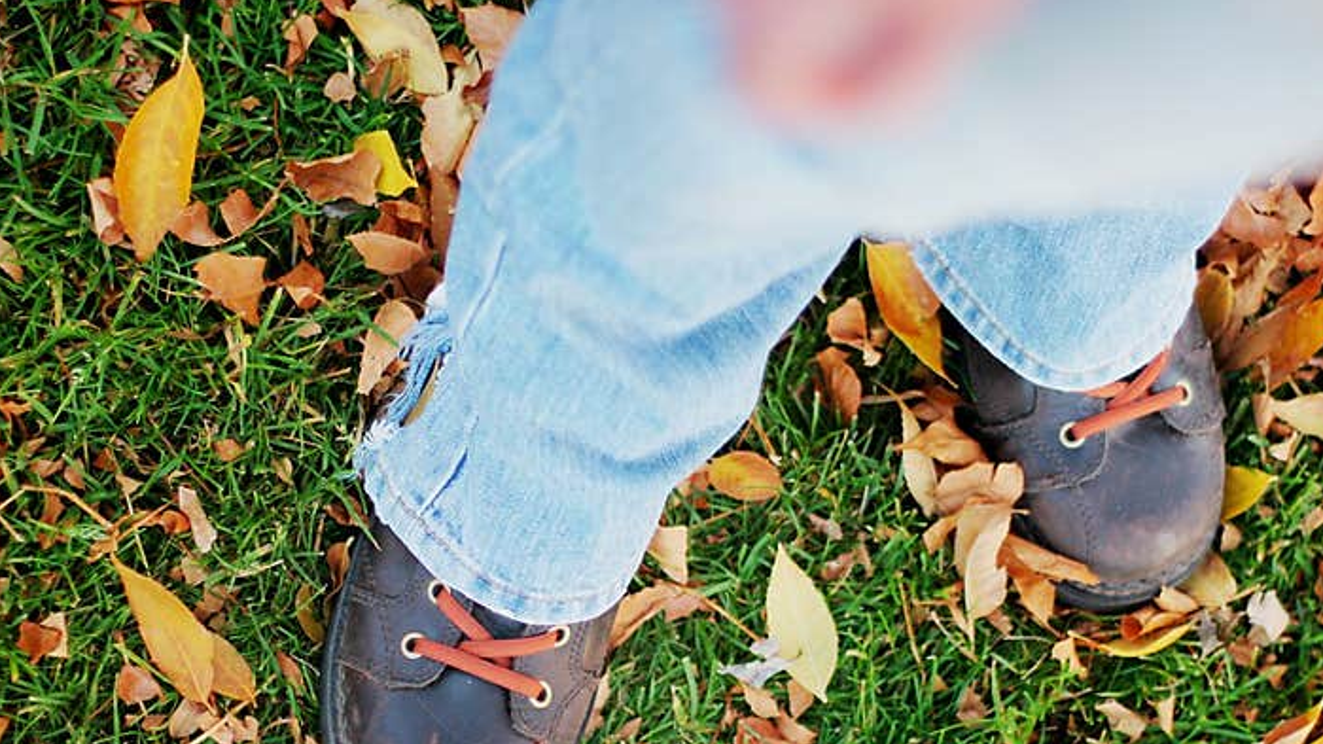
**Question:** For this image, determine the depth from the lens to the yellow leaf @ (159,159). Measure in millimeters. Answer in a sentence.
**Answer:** Judging by eye, the yellow leaf @ (159,159) is 810 mm from the camera.

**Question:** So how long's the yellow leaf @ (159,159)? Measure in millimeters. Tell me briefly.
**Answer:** End to end, the yellow leaf @ (159,159) spans about 84 mm.

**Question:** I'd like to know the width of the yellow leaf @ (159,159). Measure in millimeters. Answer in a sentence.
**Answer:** The real width of the yellow leaf @ (159,159) is roughly 31 mm.

